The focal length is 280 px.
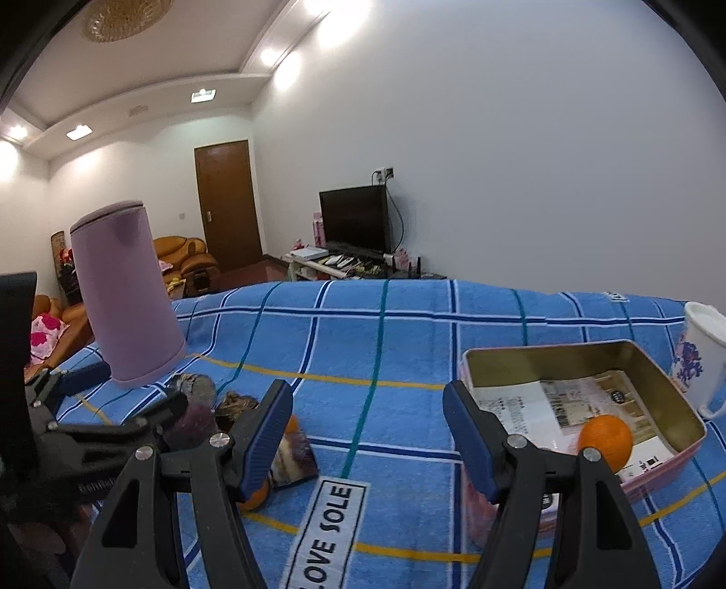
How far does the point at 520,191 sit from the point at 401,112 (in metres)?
0.894

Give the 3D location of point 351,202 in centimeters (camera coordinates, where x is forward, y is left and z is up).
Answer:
(183.0, 10.2, 76.5)

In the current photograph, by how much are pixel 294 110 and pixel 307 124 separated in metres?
0.396

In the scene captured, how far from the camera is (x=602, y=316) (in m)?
0.239

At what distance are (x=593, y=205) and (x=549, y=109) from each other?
447mm

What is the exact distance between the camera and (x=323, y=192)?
2.048 metres

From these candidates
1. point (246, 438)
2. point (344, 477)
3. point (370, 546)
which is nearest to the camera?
point (246, 438)

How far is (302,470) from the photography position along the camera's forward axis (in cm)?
15.5

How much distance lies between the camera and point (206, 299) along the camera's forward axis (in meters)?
0.395

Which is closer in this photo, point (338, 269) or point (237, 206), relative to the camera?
point (338, 269)

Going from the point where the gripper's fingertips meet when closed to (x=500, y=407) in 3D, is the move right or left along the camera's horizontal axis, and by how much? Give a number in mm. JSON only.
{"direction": "right", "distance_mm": 114}

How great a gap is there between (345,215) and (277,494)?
196.7 centimetres

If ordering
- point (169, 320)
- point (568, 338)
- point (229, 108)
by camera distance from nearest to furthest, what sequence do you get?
point (568, 338)
point (169, 320)
point (229, 108)

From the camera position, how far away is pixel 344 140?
1879 millimetres

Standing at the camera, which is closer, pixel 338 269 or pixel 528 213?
pixel 528 213

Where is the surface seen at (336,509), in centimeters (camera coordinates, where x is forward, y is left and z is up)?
(14.5, 1.9, -12.6)

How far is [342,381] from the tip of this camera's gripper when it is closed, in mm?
145

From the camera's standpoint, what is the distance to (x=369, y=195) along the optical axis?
65.70 inches

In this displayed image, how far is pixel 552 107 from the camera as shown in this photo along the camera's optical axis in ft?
2.379

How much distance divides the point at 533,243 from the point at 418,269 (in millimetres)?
652

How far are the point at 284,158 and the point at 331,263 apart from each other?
1.812m

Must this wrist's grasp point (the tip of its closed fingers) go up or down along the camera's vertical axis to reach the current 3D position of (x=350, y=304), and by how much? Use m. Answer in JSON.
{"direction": "up", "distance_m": 0.046}

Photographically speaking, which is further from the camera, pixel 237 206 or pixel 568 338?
pixel 237 206

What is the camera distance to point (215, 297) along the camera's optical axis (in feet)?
1.272

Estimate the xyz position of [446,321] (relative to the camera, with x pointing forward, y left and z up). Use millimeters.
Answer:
(287, -84, -9)

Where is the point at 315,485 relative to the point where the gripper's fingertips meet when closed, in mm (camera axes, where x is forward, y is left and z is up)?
(34, 36, -83)

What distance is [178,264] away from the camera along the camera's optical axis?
9.502ft
